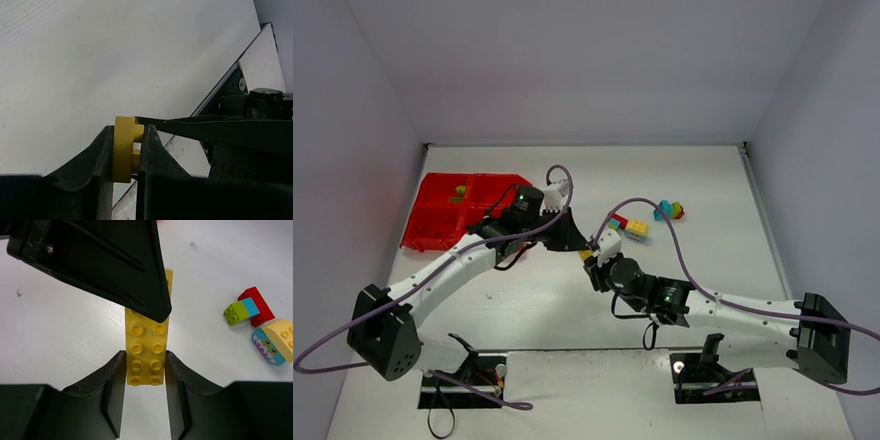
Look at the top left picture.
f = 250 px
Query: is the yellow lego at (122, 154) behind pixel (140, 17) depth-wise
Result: No
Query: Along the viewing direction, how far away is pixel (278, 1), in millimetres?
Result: 611 mm
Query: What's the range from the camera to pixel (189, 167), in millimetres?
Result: 486 mm
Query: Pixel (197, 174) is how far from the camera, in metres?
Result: 0.506 m
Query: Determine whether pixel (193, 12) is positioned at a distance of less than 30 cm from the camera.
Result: No
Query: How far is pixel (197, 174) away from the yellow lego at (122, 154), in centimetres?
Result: 41.3 cm
